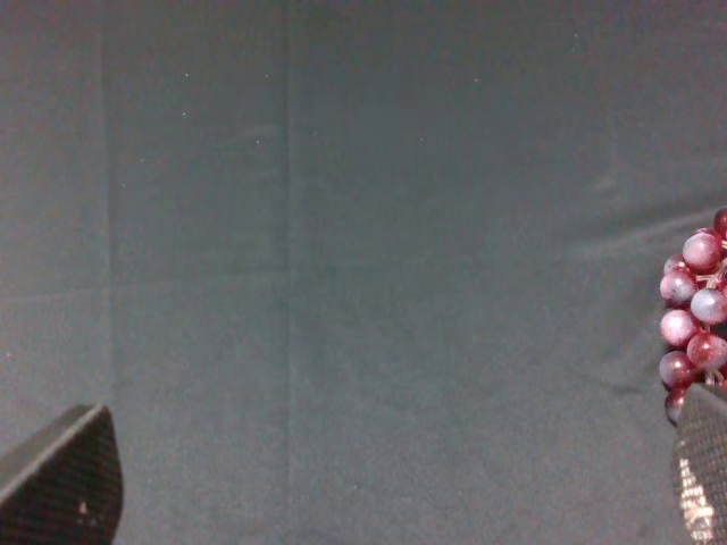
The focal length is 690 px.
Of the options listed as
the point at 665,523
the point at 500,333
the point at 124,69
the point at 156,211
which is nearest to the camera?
the point at 665,523

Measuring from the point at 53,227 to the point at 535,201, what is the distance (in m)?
0.29

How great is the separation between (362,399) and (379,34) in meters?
0.28

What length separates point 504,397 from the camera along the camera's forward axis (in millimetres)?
361

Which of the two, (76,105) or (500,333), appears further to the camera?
(76,105)

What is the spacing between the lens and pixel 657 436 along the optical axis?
35.0cm

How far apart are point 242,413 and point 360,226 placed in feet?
0.43

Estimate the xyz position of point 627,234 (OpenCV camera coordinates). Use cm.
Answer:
(15.7, -2.0, 41.3)

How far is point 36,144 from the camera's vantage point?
1.498 feet

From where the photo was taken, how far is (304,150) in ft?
1.48

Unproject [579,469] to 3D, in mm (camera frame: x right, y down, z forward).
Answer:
(107, 98, 342)

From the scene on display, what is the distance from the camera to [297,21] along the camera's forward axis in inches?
20.33

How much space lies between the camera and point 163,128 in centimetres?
46.3

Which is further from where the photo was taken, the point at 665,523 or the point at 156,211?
the point at 156,211

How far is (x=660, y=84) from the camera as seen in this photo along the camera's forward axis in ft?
1.56

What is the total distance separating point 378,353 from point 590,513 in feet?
0.42

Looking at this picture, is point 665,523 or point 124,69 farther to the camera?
point 124,69

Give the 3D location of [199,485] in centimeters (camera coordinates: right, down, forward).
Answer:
(-8.0, 10.6, 34.0)

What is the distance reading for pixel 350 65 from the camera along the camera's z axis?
0.49 m

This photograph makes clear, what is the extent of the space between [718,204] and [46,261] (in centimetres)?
40.4

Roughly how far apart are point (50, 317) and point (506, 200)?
0.28m

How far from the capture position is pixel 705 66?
19.11 inches

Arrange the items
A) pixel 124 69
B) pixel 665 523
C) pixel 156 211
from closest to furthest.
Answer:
1. pixel 665 523
2. pixel 156 211
3. pixel 124 69
